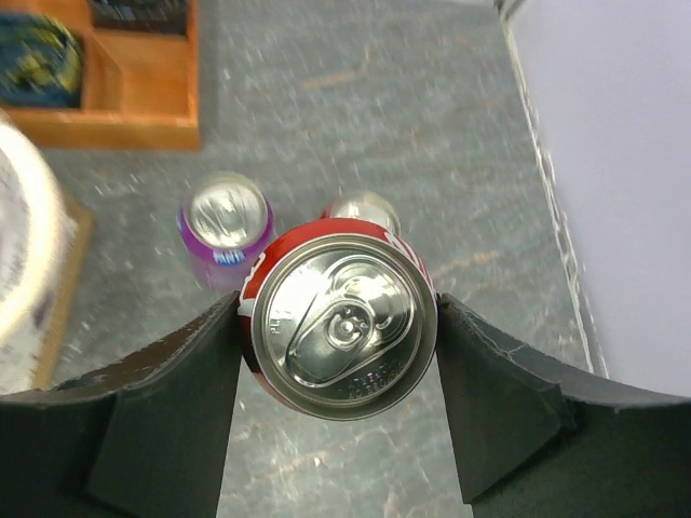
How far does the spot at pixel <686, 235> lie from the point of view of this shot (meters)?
0.397 meters.

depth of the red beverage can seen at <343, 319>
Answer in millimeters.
121 millimeters.

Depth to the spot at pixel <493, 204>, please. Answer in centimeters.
48.2 centimeters.

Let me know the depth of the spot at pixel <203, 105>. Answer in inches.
16.8 inches.

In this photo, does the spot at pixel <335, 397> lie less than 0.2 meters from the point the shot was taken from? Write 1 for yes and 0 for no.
1

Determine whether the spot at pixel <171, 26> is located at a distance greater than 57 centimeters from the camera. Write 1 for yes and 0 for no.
0

